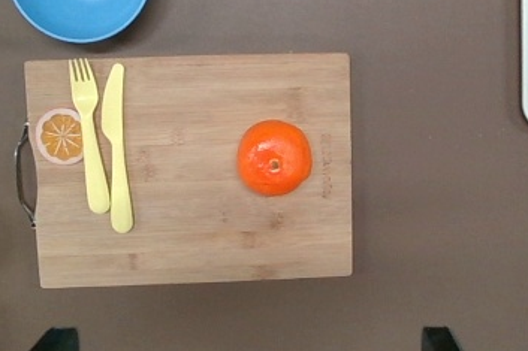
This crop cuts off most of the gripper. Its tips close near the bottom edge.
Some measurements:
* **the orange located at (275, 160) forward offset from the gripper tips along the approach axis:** 38.4 cm.
